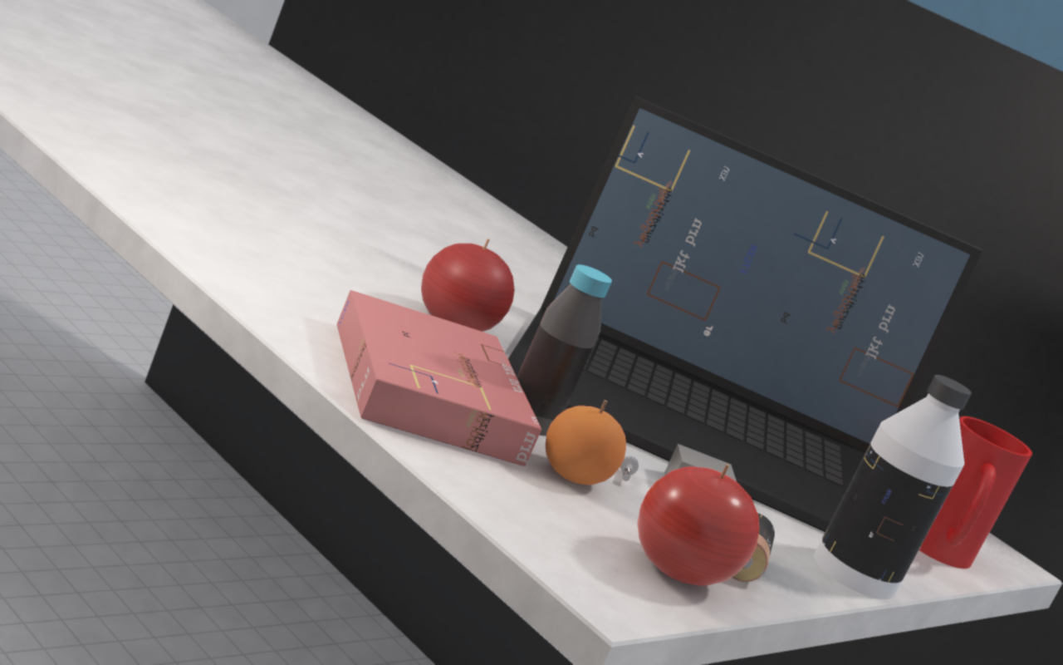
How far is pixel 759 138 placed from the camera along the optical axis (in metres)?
1.99

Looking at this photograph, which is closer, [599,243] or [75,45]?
[599,243]

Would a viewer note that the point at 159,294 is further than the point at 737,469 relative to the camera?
Yes

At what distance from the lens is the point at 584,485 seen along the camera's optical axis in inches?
50.10

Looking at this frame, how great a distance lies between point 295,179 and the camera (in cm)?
173.3

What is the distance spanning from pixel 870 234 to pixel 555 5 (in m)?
0.75

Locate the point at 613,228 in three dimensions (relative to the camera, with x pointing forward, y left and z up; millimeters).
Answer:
(1616, -78, 99)

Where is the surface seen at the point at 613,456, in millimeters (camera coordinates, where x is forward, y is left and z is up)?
(1248, -60, -91)

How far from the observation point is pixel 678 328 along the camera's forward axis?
161.8cm

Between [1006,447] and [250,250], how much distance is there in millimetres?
674

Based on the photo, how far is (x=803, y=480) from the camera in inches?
57.29

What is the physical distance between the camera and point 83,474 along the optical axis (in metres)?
2.39

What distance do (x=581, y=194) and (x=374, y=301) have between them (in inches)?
32.67

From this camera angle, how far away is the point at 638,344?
162.2 cm

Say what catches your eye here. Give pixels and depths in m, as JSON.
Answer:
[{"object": "box", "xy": [435, 379], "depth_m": 1.256}, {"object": "bolt", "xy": [629, 467], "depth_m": 1.317}]

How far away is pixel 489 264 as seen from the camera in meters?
1.46

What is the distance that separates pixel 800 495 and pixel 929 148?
575 mm

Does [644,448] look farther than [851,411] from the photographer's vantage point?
No
